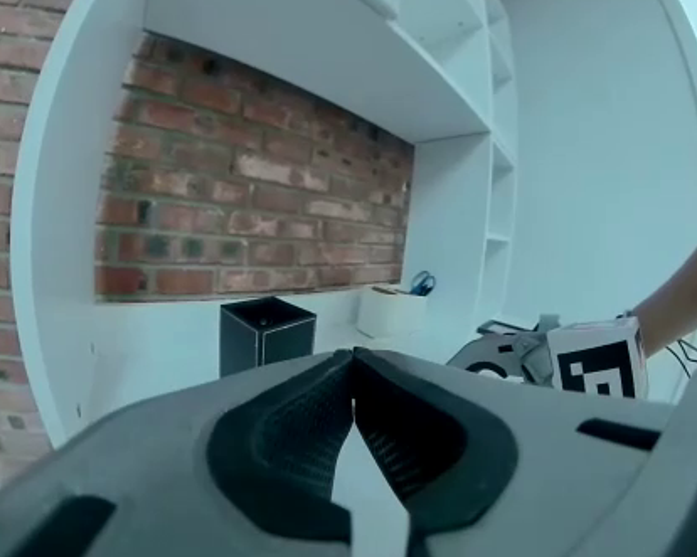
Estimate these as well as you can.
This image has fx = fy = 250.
the spot at 160,241 vs the spot at 487,381 depth delta:
29.4 cm
measured depth of the spot at 324,153:
54.8 cm
depth at the spot at 260,19:
21.8 cm
d(the spot at 260,19, the spot at 127,340):
49.9 cm
